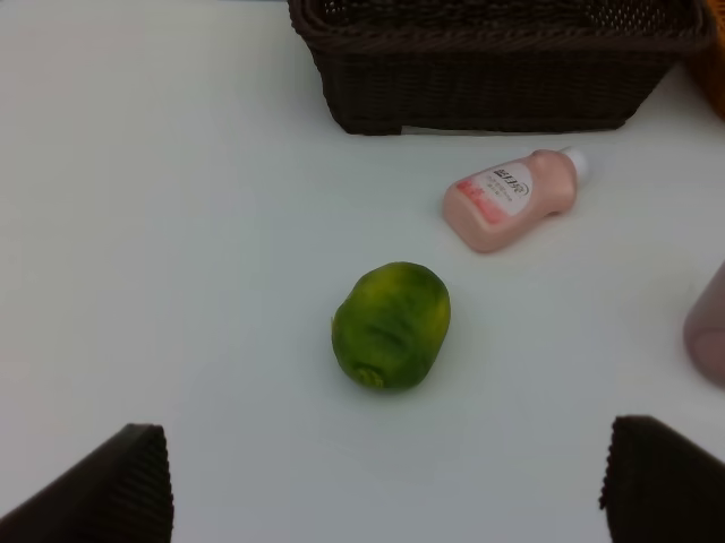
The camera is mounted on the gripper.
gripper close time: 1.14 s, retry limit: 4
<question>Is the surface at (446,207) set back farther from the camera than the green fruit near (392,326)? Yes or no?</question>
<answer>Yes</answer>
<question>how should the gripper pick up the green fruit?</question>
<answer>gently, jaws around its middle</answer>
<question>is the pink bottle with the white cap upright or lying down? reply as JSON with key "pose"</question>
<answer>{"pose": "lying down"}</answer>
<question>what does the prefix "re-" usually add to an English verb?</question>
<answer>It usually adds the sense of doing something again, as in "rewrite".</answer>
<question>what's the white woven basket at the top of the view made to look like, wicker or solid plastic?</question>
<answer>The basket has a wicker-style weave, but it's dark brown or black, not white.</answer>
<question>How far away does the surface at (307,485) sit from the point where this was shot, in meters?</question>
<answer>0.352 meters, roughly.</answer>
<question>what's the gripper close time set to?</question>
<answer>1.14 s</answer>
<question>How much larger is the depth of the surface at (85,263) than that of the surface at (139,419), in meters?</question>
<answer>The surface at (85,263) is farther by 0.061 meters.</answer>
